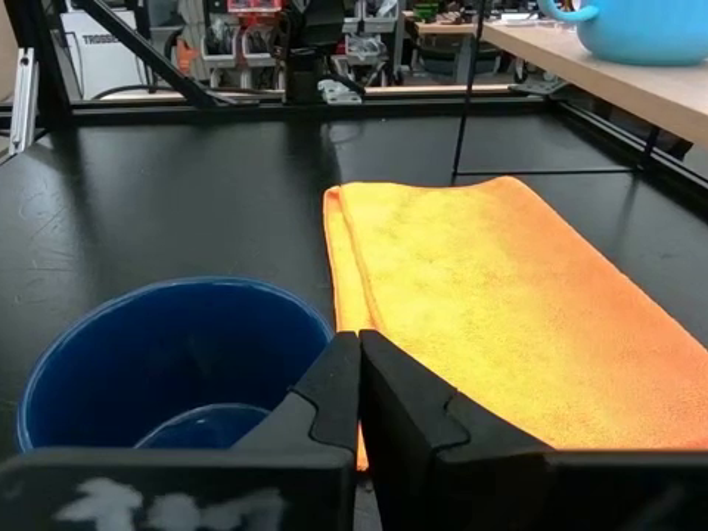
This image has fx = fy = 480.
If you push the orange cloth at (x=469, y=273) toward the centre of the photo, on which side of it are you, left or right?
Right.
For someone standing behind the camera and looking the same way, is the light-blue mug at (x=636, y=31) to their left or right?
Right.
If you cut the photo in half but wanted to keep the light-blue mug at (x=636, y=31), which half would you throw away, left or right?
Left.
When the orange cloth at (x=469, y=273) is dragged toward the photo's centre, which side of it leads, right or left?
Left.
